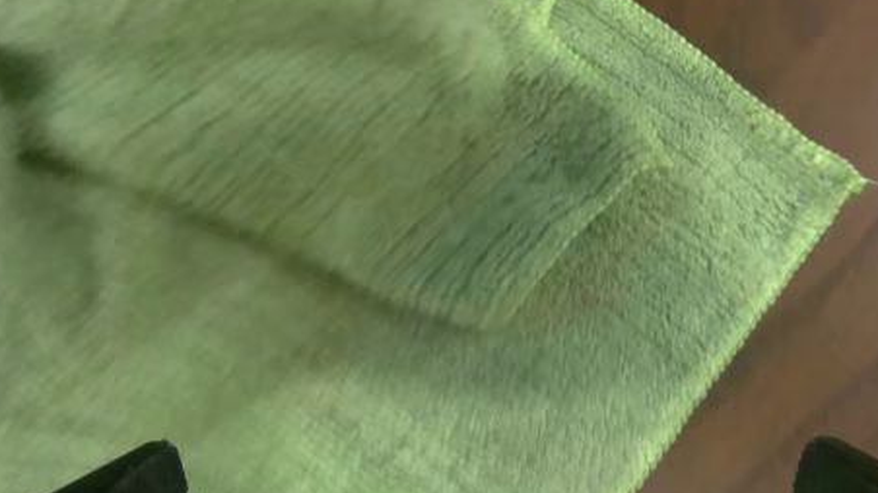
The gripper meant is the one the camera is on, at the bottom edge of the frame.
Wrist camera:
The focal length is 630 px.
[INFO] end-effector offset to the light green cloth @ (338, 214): 3.5 centimetres to the left / 1.7 centimetres up / 7.3 centimetres forward
